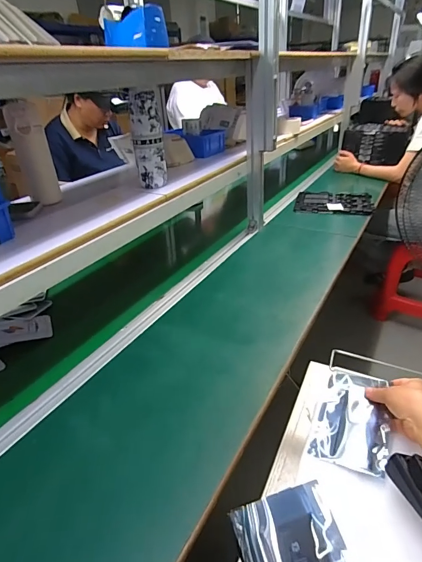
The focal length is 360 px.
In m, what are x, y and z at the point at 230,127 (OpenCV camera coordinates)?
(0.061, -0.486, 1.144)

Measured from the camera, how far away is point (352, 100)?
182.0 centimetres

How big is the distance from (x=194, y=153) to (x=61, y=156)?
71.6cm

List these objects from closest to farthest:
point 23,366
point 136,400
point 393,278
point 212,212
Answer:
point 136,400, point 23,366, point 393,278, point 212,212

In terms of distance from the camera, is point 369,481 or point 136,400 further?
point 136,400

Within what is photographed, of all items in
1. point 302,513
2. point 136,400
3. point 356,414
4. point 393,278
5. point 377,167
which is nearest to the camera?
point 302,513

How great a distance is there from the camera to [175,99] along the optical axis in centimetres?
186.3

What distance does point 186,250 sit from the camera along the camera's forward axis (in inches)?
57.41

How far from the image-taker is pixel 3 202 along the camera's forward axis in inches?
22.29

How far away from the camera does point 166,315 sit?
74.1cm

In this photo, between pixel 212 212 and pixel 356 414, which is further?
pixel 212 212

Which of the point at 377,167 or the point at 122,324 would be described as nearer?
the point at 122,324

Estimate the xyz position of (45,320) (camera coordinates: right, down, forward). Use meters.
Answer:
(-0.358, 0.085, 0.776)

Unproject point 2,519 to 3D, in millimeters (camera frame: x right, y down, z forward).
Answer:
(-253, 291, 434)

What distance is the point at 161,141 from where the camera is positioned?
776 millimetres

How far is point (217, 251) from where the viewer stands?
3.419ft

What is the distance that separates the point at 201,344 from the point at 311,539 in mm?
373

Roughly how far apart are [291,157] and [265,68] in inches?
52.61

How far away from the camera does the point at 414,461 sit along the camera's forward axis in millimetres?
403

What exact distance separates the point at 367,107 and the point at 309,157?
1.564 feet

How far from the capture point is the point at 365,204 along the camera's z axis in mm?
1283

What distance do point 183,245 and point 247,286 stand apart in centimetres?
65.0

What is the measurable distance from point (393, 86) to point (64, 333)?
1534 millimetres
